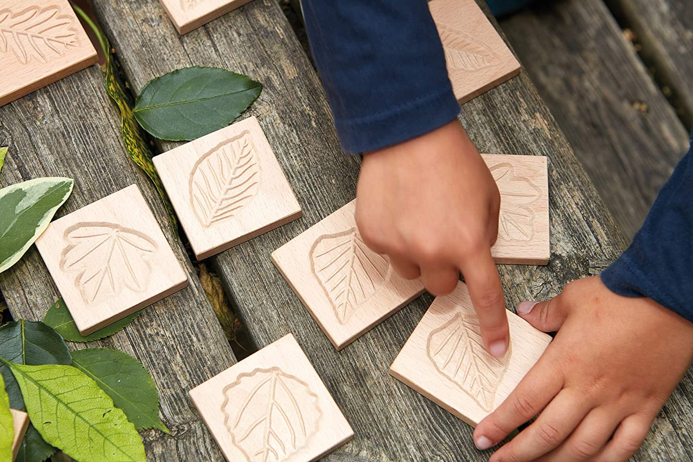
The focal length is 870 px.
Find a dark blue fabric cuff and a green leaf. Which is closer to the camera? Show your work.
Dark blue fabric cuff: pixel (397, 123), depth: about 43.3 cm
Green leaf: pixel (193, 102), depth: about 49.7 cm
Compare the depths: 43.3 < 49.7
Answer: dark blue fabric cuff
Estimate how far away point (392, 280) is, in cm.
46.7
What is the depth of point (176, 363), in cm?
45.8
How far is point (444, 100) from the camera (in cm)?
43.6
